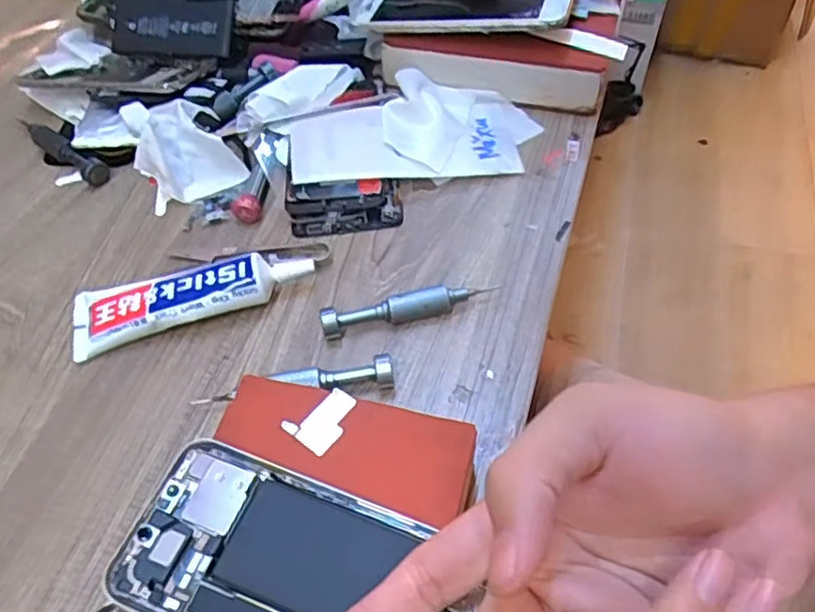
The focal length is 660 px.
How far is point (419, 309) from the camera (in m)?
0.37
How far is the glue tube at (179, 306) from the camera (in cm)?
38.3
